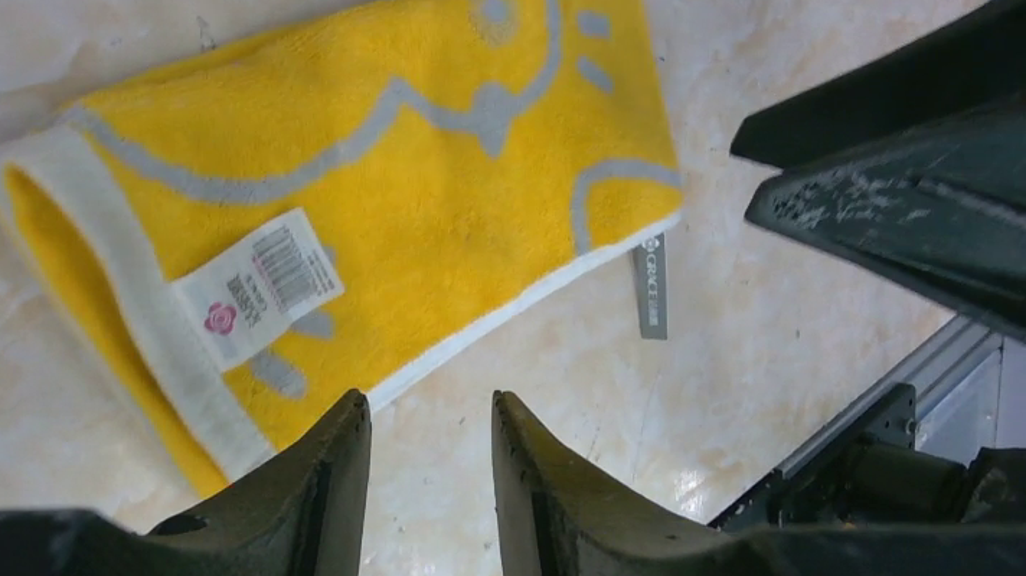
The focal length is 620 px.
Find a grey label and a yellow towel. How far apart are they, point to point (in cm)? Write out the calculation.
Grey label: at (650, 287), depth: about 31.6 cm
Yellow towel: at (443, 117), depth: about 21.4 cm
Gap in the image plane: about 11.9 cm
Depth gap = 31.6 - 21.4 = 10.2 cm
Straight-line distance = sqrt(gap in the image plane^2 + depth gap^2) = sqrt(11.9^2 + 10.2^2) = 15.7 cm
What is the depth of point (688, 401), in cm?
35.1
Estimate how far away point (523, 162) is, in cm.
23.6
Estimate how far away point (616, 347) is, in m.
0.310
